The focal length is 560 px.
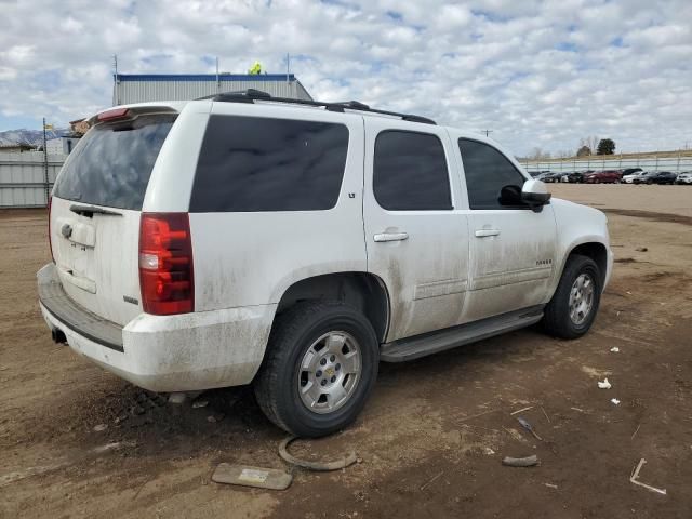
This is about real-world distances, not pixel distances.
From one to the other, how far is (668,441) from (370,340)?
1.95 m

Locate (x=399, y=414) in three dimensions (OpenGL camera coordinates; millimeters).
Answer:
(362, -1051, -3816)

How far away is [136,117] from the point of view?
3.22 metres

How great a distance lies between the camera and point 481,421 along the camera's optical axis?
147 inches

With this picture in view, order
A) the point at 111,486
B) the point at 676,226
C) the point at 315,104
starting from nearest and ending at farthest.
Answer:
1. the point at 111,486
2. the point at 315,104
3. the point at 676,226

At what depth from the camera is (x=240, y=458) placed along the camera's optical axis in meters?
3.22

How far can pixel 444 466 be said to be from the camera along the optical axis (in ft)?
10.4

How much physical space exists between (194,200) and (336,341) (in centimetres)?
121

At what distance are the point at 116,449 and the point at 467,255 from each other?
2.64 m

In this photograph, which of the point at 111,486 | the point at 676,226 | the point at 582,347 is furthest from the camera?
the point at 676,226

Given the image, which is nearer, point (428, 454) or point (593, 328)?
point (428, 454)

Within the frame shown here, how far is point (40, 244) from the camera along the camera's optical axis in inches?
449

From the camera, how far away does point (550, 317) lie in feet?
17.4

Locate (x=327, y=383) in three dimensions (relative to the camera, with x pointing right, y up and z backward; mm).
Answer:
(-116, -761, -3463)

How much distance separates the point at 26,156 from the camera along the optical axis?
19.4 meters

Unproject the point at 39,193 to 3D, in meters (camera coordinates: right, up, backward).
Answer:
(-10.87, 2.36, -19.98)

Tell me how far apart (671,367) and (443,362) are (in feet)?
6.33

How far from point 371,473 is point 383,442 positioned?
357mm

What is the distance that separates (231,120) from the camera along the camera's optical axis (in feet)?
9.97

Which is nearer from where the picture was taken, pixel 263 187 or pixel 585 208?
pixel 263 187

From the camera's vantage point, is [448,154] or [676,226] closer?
[448,154]

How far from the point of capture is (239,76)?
29.1 m

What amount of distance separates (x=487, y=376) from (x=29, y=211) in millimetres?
19373
